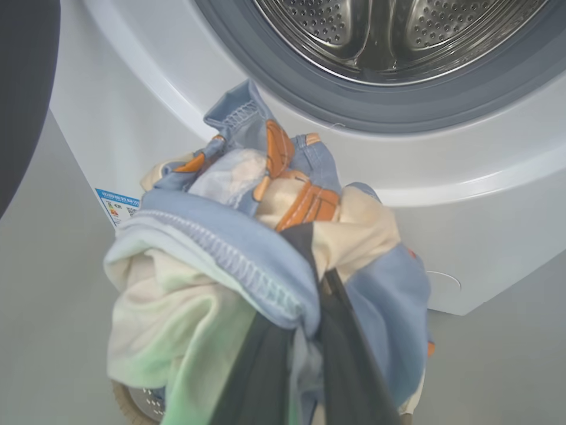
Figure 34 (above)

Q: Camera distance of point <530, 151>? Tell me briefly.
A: In camera coordinates, point <530, 151> has a depth of 22.7 cm.
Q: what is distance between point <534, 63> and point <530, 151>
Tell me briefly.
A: Going straight from point <534, 63> to point <530, 151> covers 7.9 cm.
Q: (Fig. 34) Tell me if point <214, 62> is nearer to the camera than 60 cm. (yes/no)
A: yes
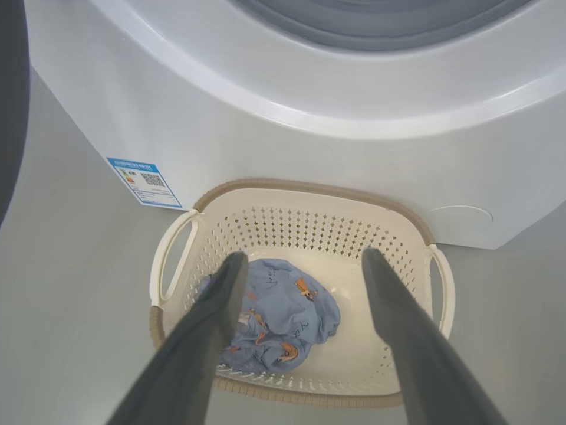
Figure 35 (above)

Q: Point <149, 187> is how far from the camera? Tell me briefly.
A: The camera's distance to point <149, 187> comes out to 41.6 cm.
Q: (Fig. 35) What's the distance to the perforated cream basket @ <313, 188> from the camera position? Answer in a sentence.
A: From the lens, the perforated cream basket @ <313, 188> is about 34.9 cm away.
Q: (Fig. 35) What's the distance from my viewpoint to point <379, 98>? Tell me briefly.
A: Along the camera's viewing axis, point <379, 98> is 25.1 cm out.
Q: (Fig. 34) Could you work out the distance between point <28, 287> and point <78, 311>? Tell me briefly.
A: From point <28, 287> to point <78, 311> it is 8.2 cm.
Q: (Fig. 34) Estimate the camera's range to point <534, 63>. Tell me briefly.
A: The camera's distance to point <534, 63> comes out to 18.2 cm.
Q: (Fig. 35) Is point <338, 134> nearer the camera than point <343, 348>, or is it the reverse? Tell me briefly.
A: Depth-wise, of point <338, 134> and point <343, 348>, the nearer is point <338, 134>.
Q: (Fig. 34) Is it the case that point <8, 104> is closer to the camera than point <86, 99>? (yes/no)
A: yes
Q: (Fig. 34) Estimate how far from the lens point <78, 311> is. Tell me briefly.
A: Looking through the camera, point <78, 311> is about 40.9 cm away.
